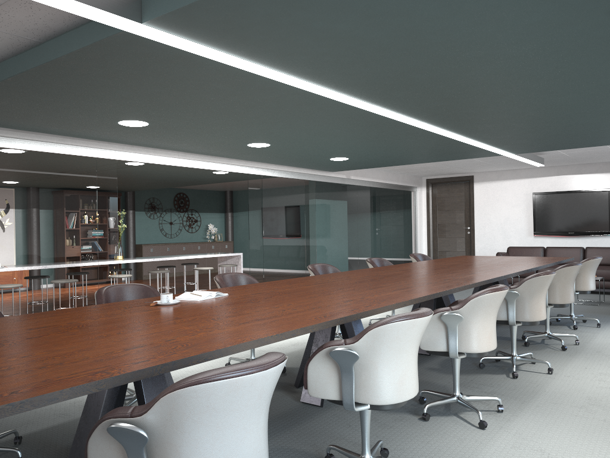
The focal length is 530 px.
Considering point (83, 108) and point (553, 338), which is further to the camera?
point (553, 338)

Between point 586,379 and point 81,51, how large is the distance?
12.7 feet

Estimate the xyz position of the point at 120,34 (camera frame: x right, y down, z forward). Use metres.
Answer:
(-0.87, -0.92, 2.50)

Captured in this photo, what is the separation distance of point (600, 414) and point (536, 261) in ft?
9.63

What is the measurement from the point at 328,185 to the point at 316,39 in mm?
6182

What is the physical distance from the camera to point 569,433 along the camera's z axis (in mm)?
2791

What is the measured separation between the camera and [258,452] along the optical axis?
143 centimetres

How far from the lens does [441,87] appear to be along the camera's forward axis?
3532 mm

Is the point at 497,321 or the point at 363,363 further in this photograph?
the point at 497,321

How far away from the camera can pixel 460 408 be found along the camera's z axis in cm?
321

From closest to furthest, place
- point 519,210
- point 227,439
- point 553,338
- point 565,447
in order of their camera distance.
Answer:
point 227,439 → point 565,447 → point 553,338 → point 519,210

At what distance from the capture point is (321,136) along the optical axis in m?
5.31

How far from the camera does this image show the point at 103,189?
5512 mm

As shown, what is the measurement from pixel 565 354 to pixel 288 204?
4465mm

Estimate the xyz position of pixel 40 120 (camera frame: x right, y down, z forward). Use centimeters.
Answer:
(-218, -89, 435)

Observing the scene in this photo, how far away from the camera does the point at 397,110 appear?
419 cm

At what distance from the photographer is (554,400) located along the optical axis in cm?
332

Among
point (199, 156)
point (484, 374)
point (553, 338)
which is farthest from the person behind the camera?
point (199, 156)

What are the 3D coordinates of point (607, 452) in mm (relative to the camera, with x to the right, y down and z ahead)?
(1455, 1077, 2543)

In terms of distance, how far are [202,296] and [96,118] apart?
2.15 metres

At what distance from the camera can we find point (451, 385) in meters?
3.67

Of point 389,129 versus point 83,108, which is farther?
point 389,129

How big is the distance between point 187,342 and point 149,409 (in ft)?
1.92
